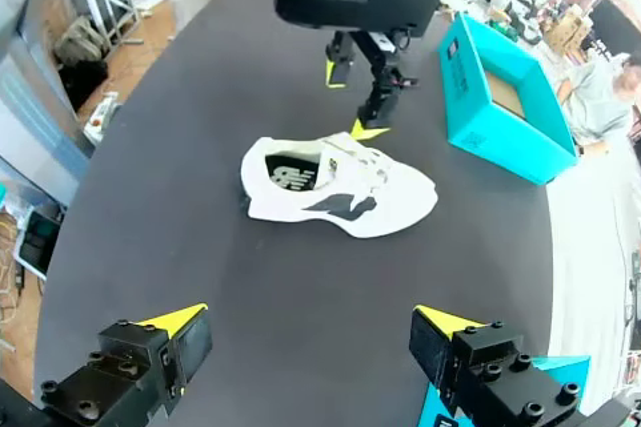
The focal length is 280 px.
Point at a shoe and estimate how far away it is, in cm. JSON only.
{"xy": [339, 181], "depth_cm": 32.8}
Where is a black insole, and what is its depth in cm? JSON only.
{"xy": [291, 173], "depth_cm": 38.3}
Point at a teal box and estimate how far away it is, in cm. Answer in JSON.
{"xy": [535, 146], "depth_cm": 42.3}
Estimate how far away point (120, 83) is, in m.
1.323
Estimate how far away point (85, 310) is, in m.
0.302
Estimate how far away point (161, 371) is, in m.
0.064
